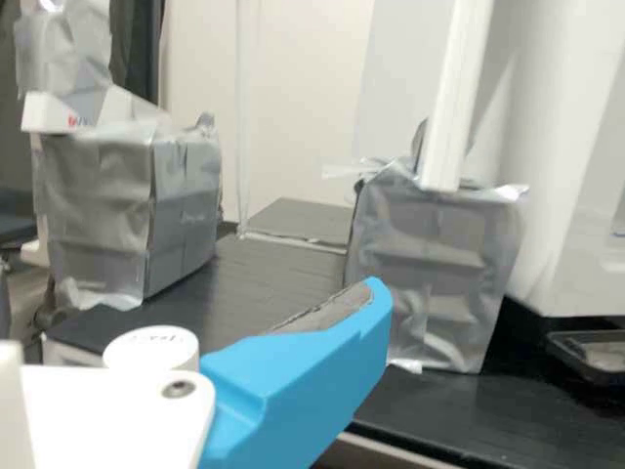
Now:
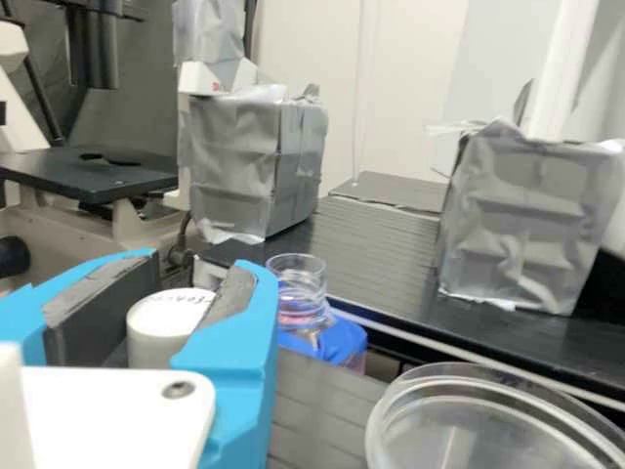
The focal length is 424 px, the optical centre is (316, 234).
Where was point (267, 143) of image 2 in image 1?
[138, 188]
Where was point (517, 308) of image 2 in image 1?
[424, 368]
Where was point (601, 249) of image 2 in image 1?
[505, 297]
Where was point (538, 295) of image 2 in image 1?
[445, 353]
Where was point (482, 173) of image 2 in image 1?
[378, 224]
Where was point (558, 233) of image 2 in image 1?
[460, 285]
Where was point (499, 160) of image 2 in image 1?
[394, 210]
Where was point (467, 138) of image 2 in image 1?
[362, 183]
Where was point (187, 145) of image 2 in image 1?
[43, 190]
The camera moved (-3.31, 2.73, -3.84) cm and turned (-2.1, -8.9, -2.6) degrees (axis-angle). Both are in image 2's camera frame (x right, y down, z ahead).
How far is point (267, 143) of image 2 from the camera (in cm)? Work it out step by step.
Match in image 1: (138, 188)
Lens distortion: small
With the camera's turn undone = (138, 188) rotated by (2.1, 8.9, 2.6) degrees = (213, 169)
Disparity in x = 213 - 267 = -54 px
Pixels from centre = 213 - 316 = -103 px
Depth = (focal length * move right - pixels from centre * move ahead) / disparity = (424 * (-3.31) - (-103) * (-3.84)) / (-54) = (-1403.44 - 395.52) / (-54) = -1798.96 / (-54) = 33.3 cm
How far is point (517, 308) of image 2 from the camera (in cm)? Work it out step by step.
Match in image 1: (424, 368)
Lens distortion: small
With the camera's turn undone = (424, 368) rotated by (2.1, 8.9, 2.6) degrees = (490, 364)
Disparity in y = 364 - 308 = 56 px
Pixels from centre = 364 - 234 = 130 px
Depth = (focal length * move down - pixels from centre * move ahead) / disparity = (424 * 2.73 - 130 * (-3.84)) / 56 = (1157.52 - (-499.2)) / 56 = 1656.72 / 56 = 29.6 cm
